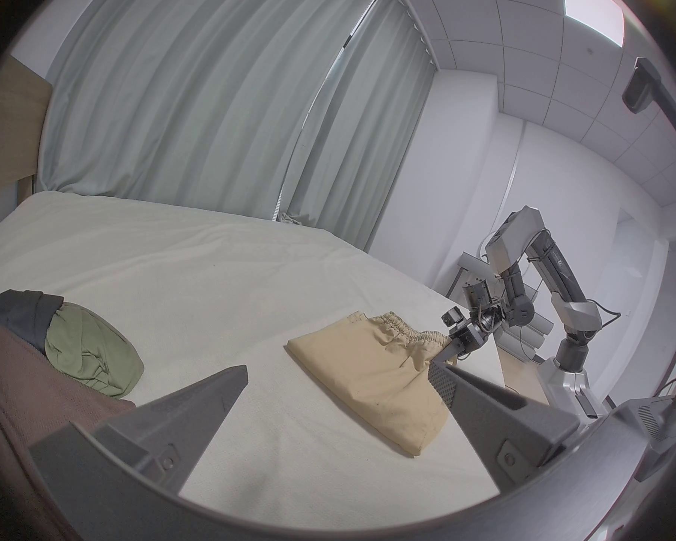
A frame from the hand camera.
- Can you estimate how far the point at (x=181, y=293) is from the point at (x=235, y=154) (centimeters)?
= 97.5
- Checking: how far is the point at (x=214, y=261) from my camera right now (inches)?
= 17.6
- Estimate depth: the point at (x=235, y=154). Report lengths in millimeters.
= 910
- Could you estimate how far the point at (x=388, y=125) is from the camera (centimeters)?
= 159.8
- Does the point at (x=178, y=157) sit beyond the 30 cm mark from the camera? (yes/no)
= yes
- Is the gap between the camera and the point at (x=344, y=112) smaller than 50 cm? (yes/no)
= no
